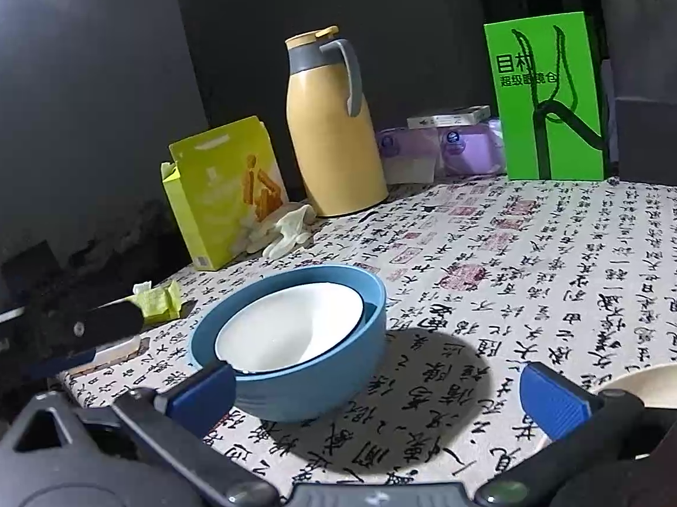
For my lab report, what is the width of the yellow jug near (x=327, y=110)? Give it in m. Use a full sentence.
The physical width of the yellow jug near (x=327, y=110) comes out to 0.138 metres.
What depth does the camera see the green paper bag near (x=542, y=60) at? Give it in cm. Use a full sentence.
The camera sees the green paper bag near (x=542, y=60) at a depth of 60.6 centimetres.
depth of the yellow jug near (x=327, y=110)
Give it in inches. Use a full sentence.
The yellow jug near (x=327, y=110) is at a depth of 26.3 inches.
